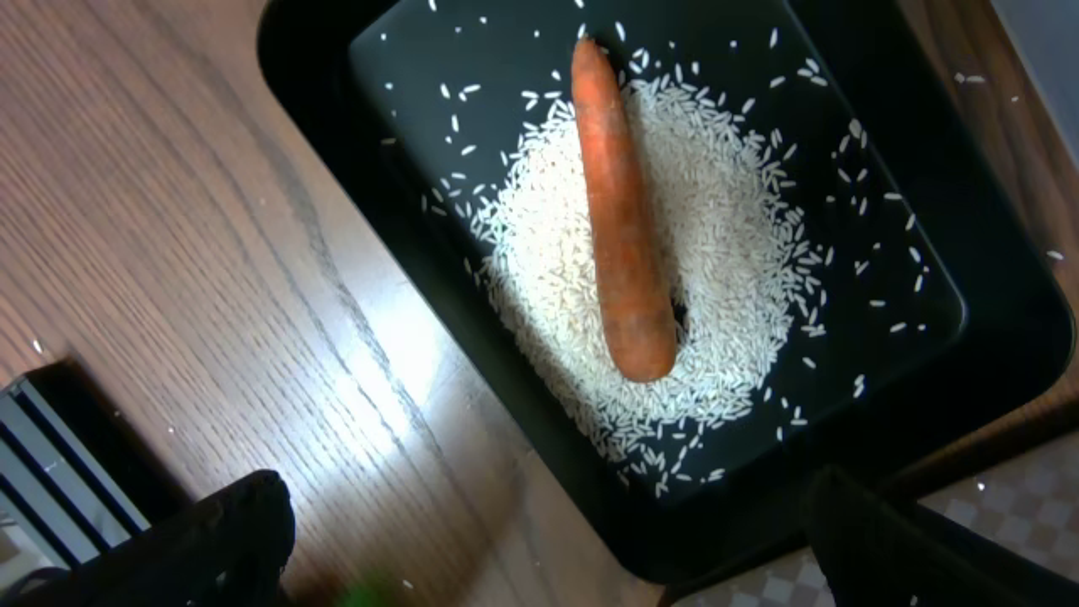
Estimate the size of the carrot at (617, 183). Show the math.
Actual span ≈ 12.9 cm
Opposite edges: (597, 45), (647, 379)
Span in pixels = √((647 - 597)² + (379 - 45)²) = 338 px
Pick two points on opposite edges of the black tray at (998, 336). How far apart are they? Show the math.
Actual span ≈ 19.0 cm
Opposite edges: (447, 326), (912, 40)
Span in pixels = √((912 - 447)² + (326 - 40)²) = 546 px
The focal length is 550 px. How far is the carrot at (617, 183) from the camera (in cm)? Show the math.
Depth = focal length · actual span / span in pixels = 550 · 12.9 / 338 = 21.0 cm
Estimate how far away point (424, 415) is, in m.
0.259
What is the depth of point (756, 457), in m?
0.247
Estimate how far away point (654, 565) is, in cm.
22.4
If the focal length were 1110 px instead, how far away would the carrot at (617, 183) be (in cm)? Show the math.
Depth = focal length · actual span / span in pixels = 1110 · 12.9 / 338 = 42.4 cm
